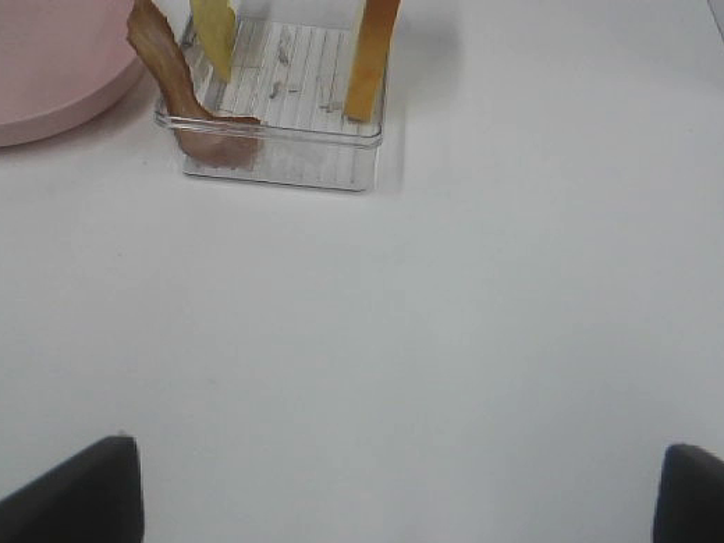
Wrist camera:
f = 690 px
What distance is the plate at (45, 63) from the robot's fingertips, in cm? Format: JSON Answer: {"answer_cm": 44.4}
